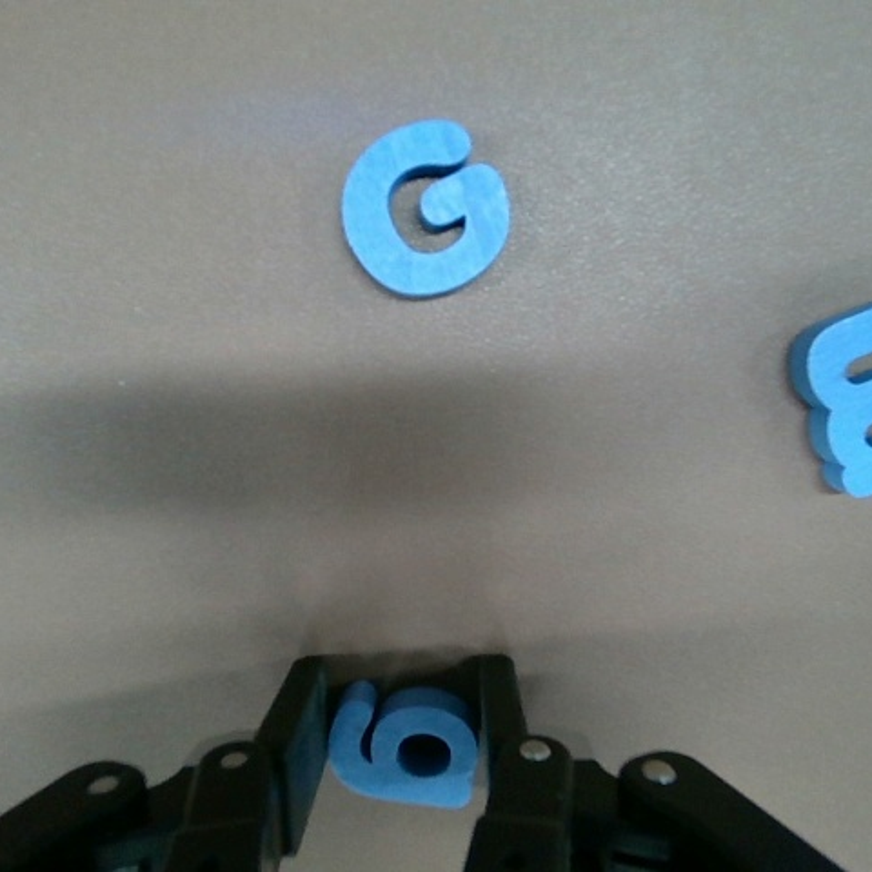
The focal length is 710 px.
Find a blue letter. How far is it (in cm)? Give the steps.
Position in the image: (469, 198)
Endpoints: (373, 144), (473, 277)
Span in the image = √((473 - 373)² + (277 - 144)²) = 166 px
Physical span ≈ 3.1 cm
Depth = focal length · physical span / span in the image = 710 · 3.1 / 166 = 13.3 cm
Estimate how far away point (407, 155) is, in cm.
13.1
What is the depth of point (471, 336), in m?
0.144
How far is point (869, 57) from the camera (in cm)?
13.6
